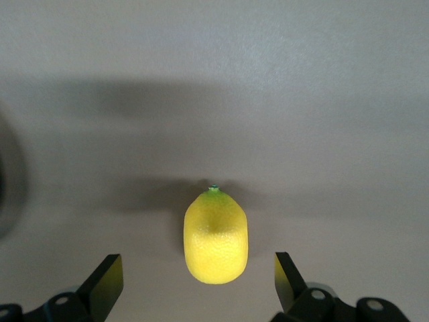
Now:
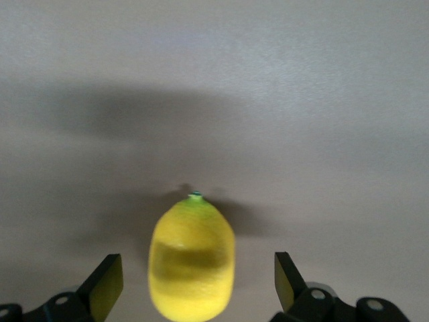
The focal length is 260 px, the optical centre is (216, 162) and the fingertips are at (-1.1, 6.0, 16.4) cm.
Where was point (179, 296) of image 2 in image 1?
[208, 267]
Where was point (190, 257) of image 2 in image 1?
[215, 235]
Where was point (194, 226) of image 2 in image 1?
[215, 211]
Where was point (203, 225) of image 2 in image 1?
[222, 209]
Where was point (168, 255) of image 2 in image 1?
[198, 235]
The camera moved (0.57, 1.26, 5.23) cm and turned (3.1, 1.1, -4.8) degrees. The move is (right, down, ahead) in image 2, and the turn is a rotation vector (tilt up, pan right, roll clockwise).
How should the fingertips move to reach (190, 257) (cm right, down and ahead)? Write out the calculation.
Match in image 1: (215, 235)
Lens distortion: small
Corrected for the turn = (215, 235) rotated by (-3.1, -1.1, 4.8) degrees = (203, 250)
Shift in x = 203 - 190 = 13 px
Pixels from centre = 203 - 216 = -13 px
Depth = (focal length × move right - pixels from centre × move ahead) / shift = (260 × 0.57 - (-13) × 5.23) / 13 = (148.2 - (-67.99)) / 13 = 216.19 / 13 = 16.6 cm
Right of the camera = (x - centre x) × depth / focal length = (190 - 216) × 16.6 / 260 = -1.7 cm
Down from the camera = (y - centre y) × depth / focal length = (257 - 162) × 16.6 / 260 = 6.1 cm
From the fingertips = (right, down, depth) - fingertips = (-1.7, 6.1, 16.6) - (-1.1, 6.0, 16.4) = (-0.6, 0.1, 0.2) cm
Between the fingers? yes
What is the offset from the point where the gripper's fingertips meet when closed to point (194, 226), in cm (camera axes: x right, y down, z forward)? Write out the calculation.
Match in image 1: (215, 211)
Lens distortion: small, but the shift is too small to rely on once the turn is undone
Depth ≈ 16.9 cm
Right of the camera = (x - centre x) × depth / focal length = (194 - 216) × 16.9 / 260 = -1.4 cm
Down from the camera = (y - centre y) × depth / focal length = (226 - 162) × 16.9 / 260 = 4.2 cm
From the fingertips = (right, down, depth) - fingertips = (-1.4, 4.2, 16.9) - (-1.1, 6.0, 16.4) = (-0.3, -1.8, 0.5) cm
Between the fingers? maybe
